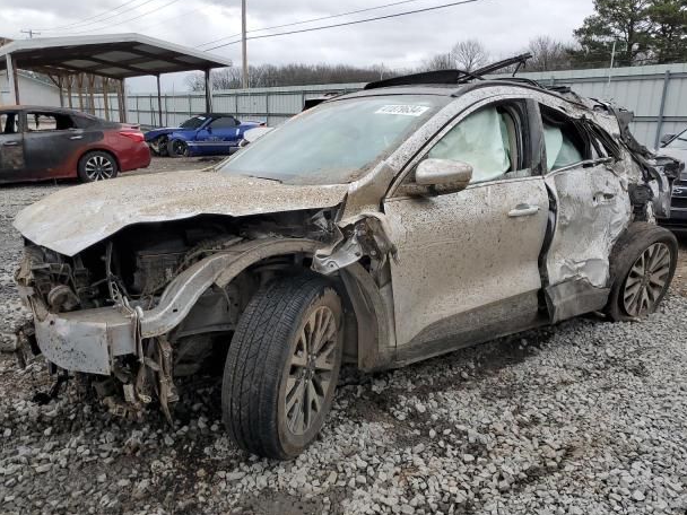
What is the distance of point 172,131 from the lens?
19.3m

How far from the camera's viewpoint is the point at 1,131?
10.8 metres

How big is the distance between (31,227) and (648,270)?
13.7 ft

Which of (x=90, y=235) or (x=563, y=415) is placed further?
(x=563, y=415)

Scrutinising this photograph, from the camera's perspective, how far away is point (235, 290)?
2.72 meters

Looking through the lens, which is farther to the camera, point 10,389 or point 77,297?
point 10,389

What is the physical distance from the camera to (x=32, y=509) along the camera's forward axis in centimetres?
230

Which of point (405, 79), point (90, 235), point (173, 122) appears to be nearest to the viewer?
point (90, 235)

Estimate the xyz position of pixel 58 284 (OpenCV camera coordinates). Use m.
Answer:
(-1.20, 0.11, 2.48)

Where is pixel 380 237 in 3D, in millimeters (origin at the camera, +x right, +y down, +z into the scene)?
(163, -88, 2640)

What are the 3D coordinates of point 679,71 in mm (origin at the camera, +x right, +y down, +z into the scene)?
(7817, -4323, 13842)

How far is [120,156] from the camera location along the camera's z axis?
1168 cm

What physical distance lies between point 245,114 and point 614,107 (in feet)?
79.5

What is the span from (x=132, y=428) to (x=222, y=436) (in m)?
0.44

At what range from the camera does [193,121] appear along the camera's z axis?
19721mm

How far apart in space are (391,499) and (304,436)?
1.59 feet

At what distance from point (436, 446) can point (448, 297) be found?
757mm

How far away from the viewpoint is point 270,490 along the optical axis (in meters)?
2.46

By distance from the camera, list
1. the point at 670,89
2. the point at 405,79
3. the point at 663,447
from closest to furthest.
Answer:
the point at 663,447 < the point at 405,79 < the point at 670,89

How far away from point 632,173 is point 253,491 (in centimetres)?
368

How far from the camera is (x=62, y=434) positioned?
2801mm

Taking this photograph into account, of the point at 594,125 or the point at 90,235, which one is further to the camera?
the point at 594,125

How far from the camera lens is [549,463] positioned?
2695 mm
